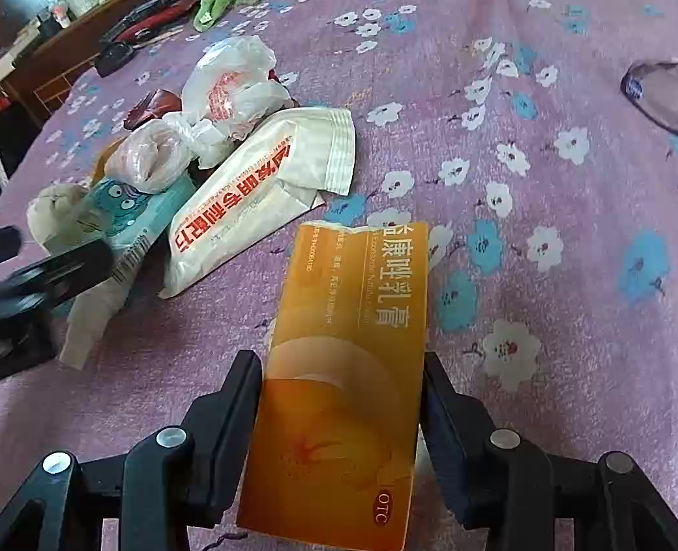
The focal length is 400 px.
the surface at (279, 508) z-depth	9.1 centimeters
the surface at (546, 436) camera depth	11.4 centimeters
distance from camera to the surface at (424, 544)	10.6 centimeters
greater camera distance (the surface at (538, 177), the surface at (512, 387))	The surface at (538, 177)
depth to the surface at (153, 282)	20.3 centimeters
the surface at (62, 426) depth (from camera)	16.7 centimeters
